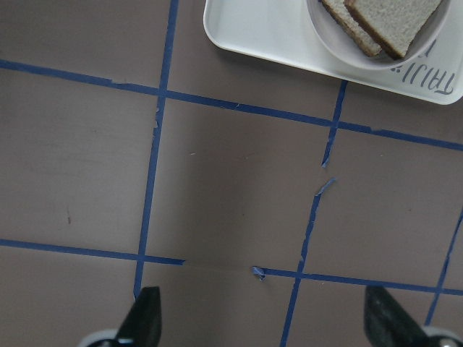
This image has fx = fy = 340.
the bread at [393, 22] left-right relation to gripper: Right.
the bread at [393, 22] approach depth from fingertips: 277 mm.
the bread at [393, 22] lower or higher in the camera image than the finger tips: Higher.
